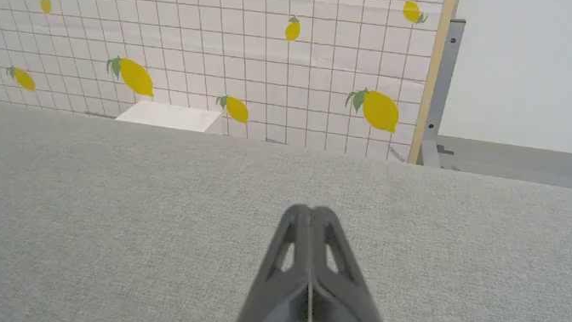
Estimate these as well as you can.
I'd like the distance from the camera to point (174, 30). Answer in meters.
About 0.952 m.
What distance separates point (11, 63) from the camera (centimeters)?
About 111.9 cm.
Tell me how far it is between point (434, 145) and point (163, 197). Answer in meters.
About 0.857 m.
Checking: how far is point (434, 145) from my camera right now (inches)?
About 41.7 in.
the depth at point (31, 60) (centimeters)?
About 109.8 cm.
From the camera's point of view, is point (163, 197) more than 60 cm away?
No.
